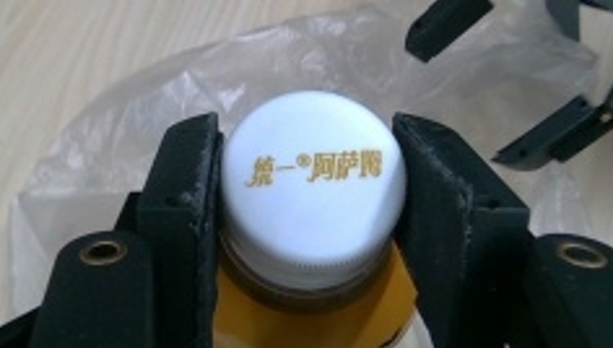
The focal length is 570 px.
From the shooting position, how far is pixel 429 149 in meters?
0.091

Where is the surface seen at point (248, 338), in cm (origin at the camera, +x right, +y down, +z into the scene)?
(-1.0, 2.7, 9.5)

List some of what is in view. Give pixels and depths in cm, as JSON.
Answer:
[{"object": "bottle", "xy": [318, 320], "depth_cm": 9.4}]

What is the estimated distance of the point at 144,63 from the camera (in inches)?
13.47

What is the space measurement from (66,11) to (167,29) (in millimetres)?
71

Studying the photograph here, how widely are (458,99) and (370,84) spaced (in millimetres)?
57

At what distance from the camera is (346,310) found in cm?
9.4

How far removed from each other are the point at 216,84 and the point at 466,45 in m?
0.147

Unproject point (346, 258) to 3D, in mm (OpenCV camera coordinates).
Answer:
(6, 12, 84)

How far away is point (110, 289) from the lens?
6.3 centimetres

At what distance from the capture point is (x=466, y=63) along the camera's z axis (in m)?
0.329

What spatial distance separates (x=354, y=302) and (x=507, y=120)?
0.270 metres

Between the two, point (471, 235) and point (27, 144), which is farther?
point (27, 144)

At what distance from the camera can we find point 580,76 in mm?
339

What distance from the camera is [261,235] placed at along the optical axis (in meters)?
0.084

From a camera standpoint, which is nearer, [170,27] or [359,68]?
[359,68]

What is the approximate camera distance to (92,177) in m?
0.273

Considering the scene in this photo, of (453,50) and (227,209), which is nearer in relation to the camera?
(227,209)
